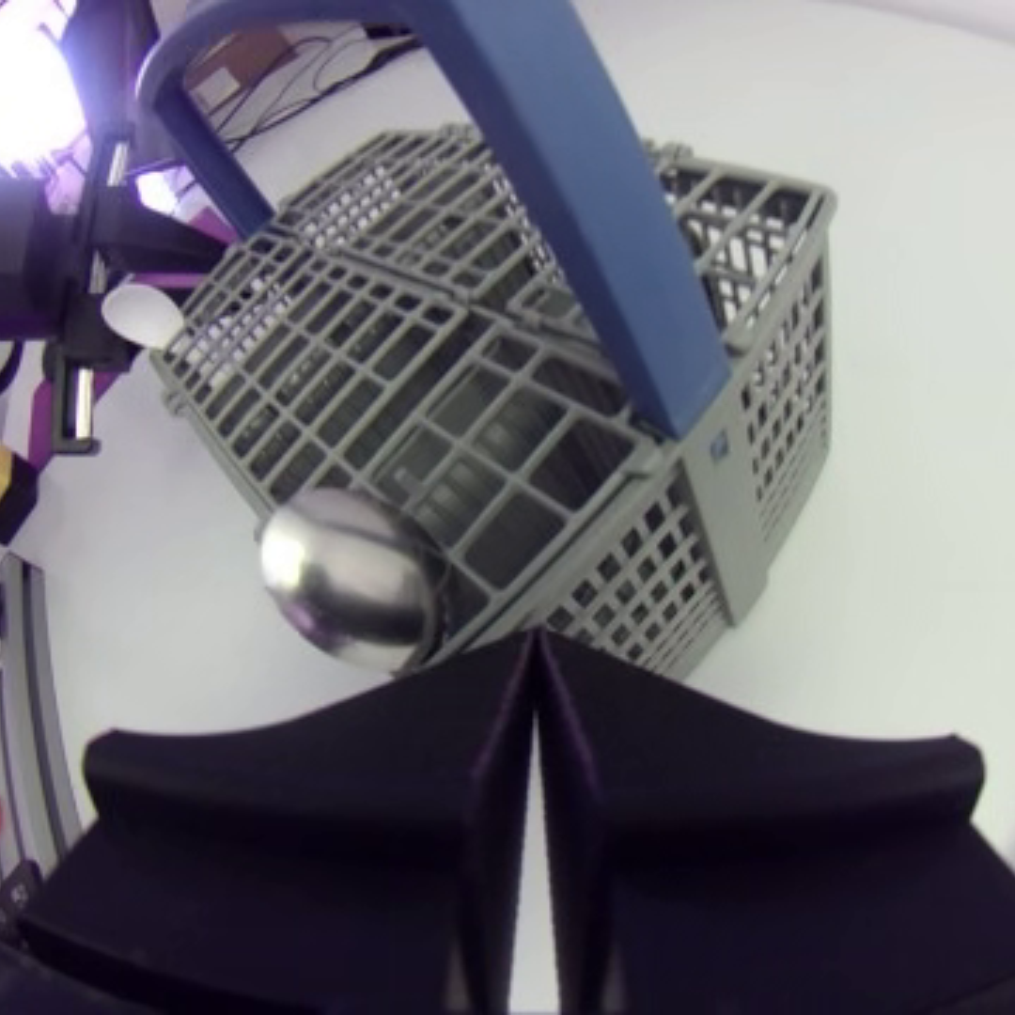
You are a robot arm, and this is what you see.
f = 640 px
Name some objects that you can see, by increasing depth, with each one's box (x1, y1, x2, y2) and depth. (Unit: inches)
metal spoon: [259, 488, 445, 674]; 3.8 in
white spoon: [102, 282, 186, 350]; 8.4 in

